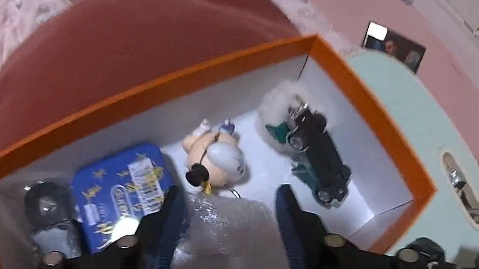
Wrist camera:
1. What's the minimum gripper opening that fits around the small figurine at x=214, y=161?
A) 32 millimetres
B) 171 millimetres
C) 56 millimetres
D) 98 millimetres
A
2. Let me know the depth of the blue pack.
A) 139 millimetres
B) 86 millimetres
A
